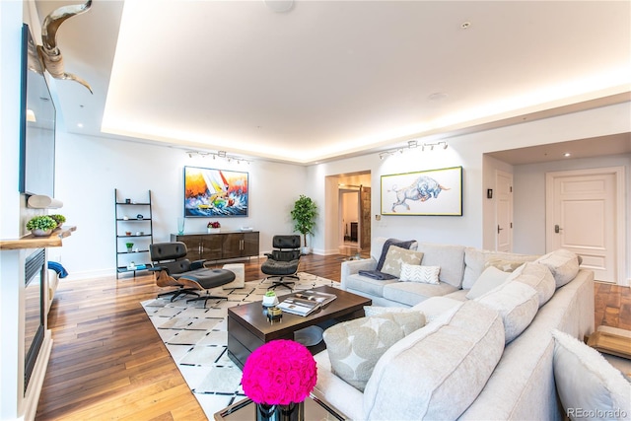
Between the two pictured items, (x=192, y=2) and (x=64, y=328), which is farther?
(x=64, y=328)

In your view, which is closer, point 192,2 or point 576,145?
point 192,2

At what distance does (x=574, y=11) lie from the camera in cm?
223

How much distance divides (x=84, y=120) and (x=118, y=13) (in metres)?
3.18

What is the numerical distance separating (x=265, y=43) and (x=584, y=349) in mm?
3038

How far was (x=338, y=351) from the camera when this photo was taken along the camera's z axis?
1.09 metres

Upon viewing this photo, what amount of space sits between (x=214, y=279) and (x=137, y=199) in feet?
10.8

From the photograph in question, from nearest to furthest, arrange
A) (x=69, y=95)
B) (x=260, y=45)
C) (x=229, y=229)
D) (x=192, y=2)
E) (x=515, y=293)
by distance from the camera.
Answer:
(x=515, y=293)
(x=192, y=2)
(x=260, y=45)
(x=69, y=95)
(x=229, y=229)

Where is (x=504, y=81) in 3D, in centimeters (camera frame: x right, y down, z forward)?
(238, -163, 348)

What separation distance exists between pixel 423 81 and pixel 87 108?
4513 millimetres

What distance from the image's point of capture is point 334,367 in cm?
111

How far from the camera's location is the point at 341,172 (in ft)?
24.3

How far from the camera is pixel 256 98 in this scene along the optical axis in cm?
394

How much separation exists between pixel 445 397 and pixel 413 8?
2.59 metres

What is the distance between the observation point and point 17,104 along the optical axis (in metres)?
1.45

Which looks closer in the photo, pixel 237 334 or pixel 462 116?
pixel 237 334

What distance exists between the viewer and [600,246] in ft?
16.3

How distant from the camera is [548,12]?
2.24 metres

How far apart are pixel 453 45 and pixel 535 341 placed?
2.70 metres

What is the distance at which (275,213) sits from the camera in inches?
310

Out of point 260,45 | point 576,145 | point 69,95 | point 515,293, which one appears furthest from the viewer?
point 576,145

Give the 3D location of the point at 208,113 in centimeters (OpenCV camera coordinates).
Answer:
(-179, -161, 462)

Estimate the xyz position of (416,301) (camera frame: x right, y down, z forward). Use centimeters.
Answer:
(102, 92, 280)
